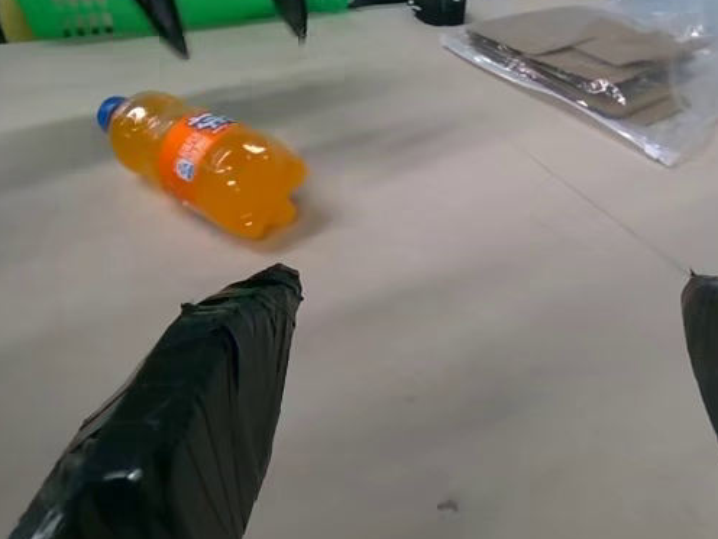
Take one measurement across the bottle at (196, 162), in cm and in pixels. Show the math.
Actual size ≈ 5.3 cm
Endpoints: (179, 198), (220, 117)
Size in the image = √((220 − 179)² + (198 − 117)²) = 91 px
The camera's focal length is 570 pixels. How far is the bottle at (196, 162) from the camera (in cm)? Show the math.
Distance from the camera = focal length × actual size / size in the image = 570 × 5.3 / 91 = 33.2 cm
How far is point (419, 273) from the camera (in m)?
0.331
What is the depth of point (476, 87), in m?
0.547
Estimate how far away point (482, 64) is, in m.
0.591
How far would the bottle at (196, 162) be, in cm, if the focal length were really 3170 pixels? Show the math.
Distance from the camera = focal length × actual size / size in the image = 3170 × 5.3 / 91 = 184.6 cm
